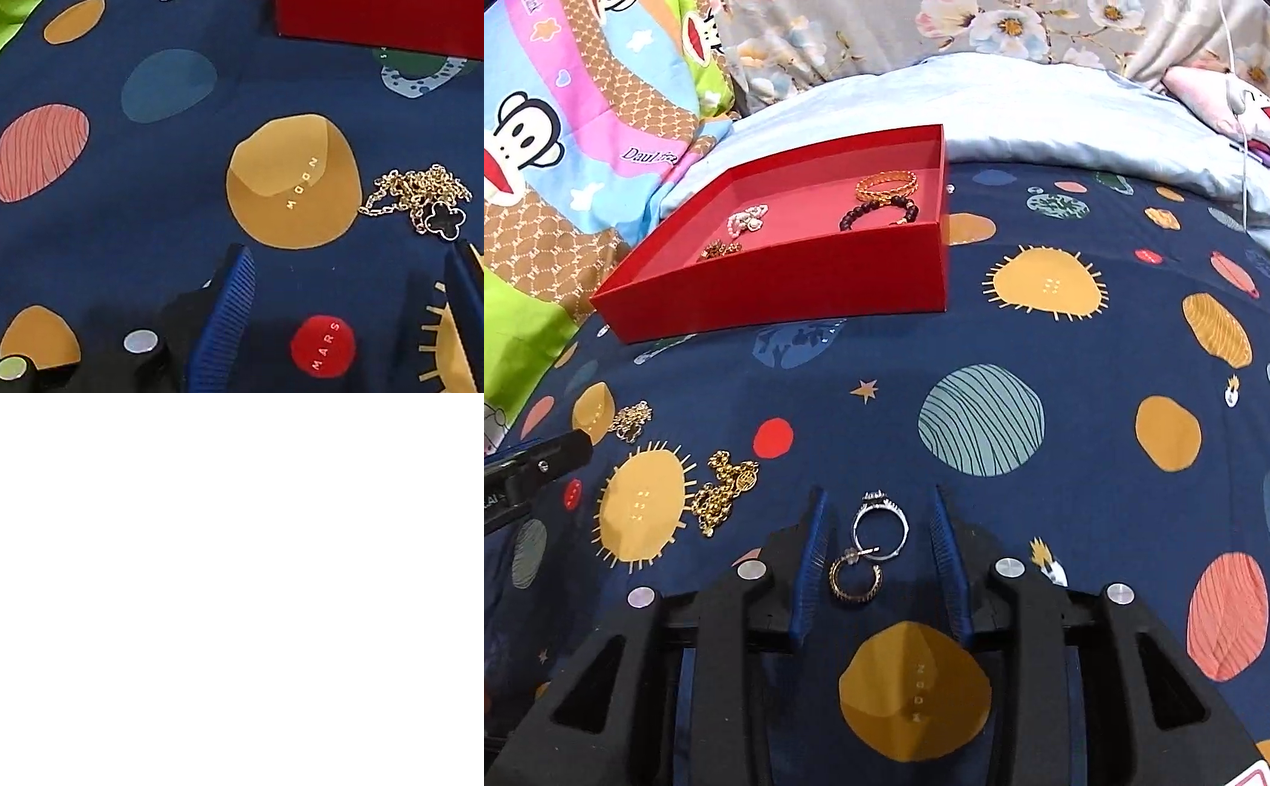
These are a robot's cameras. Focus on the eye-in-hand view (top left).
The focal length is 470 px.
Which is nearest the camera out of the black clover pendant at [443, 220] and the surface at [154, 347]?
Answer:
surface at [154, 347]
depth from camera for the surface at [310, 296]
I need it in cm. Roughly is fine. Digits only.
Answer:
14
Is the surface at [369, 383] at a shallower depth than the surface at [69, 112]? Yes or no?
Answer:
yes
